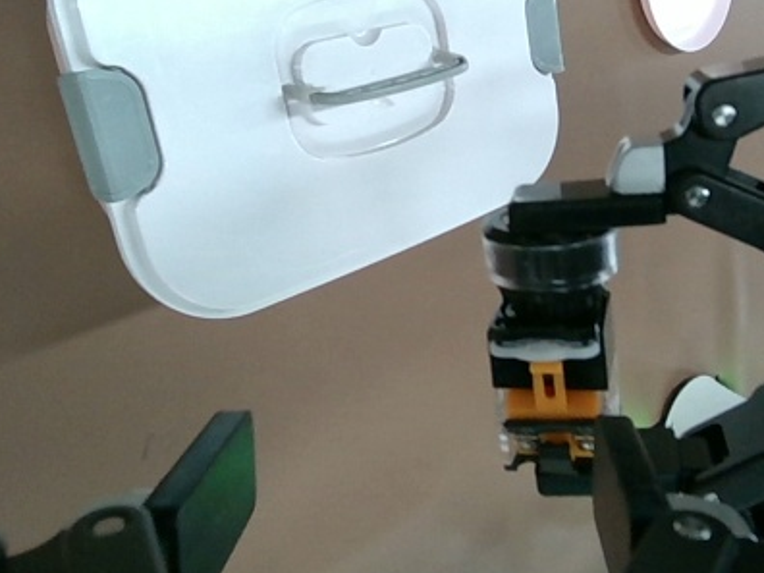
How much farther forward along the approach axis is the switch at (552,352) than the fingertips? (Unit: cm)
1.9 centimeters or so.
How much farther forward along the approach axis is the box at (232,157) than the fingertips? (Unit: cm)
25.0 centimeters or so.
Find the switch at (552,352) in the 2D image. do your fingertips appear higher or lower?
The fingertips are lower in the 2D image.
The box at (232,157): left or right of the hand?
From what I can see, left.
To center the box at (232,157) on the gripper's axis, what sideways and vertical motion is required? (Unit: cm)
It's 12.0 centimeters left and 5.6 centimeters up.
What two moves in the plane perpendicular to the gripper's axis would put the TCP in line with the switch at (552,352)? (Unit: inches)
You'd move 1.2 inches right and 0.8 inches up.
